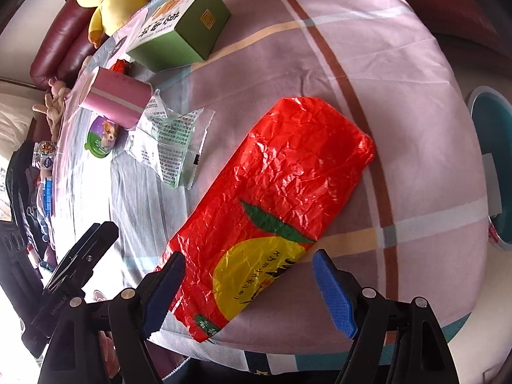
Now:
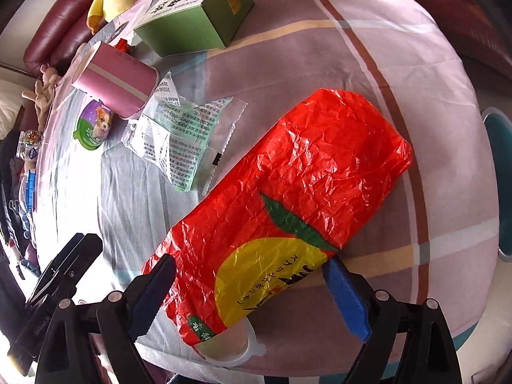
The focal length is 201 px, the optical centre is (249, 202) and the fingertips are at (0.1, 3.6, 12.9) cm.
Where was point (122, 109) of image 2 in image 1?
[124, 121]
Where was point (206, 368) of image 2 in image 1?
[197, 344]
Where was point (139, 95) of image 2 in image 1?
[137, 109]
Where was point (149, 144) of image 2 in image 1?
[144, 151]
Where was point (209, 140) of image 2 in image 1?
[189, 144]
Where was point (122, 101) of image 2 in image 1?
[123, 115]
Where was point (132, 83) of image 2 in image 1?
[130, 100]
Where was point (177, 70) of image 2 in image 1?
[167, 84]
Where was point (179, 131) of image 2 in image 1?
[164, 140]
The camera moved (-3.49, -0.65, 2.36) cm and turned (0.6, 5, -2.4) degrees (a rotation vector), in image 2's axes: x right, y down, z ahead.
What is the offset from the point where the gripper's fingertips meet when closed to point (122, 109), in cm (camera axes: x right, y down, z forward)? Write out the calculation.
Same point in image 1: (124, 121)
Lens distortion: too large to triangulate
Depth ≈ 16.4 cm
Right of the camera ≈ -13.4 cm
Down from the camera ≈ -9.8 cm
From the fingertips = (right, down, depth) − fingertips = (-13.4, -9.8, 16.4) − (0.1, 3.6, 12.9) = (-13.5, -13.4, 3.5) cm
If I closed now, would that point be between the fingertips? no
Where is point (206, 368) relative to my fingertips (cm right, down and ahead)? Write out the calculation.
Same point in image 1: (197, 344)
Lens distortion: too large to triangulate
Depth ≈ 13.1 cm
Right of the camera ≈ -3.8 cm
Down from the camera ≈ 15.0 cm
From the fingertips = (right, down, depth) − fingertips = (-3.8, 15.0, 13.1) − (0.1, 3.6, 12.9) = (-3.9, 11.4, 0.2) cm
If I closed now, would that point be between the fingertips? no
